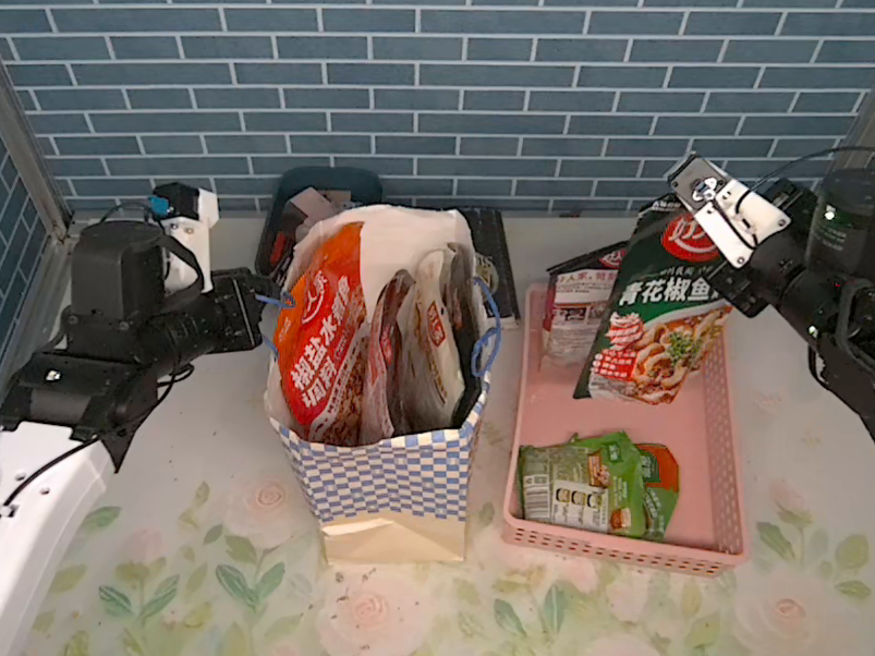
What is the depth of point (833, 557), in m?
0.903
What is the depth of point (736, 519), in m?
0.848
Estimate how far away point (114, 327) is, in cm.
55.9
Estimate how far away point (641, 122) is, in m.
1.146
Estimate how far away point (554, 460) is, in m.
0.950
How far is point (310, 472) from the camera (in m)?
0.738
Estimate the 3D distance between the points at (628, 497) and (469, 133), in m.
0.554
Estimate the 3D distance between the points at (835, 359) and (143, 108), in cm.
94.4
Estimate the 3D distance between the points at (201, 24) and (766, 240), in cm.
74.5
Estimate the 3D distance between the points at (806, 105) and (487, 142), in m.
0.450
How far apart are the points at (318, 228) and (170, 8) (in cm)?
38.5
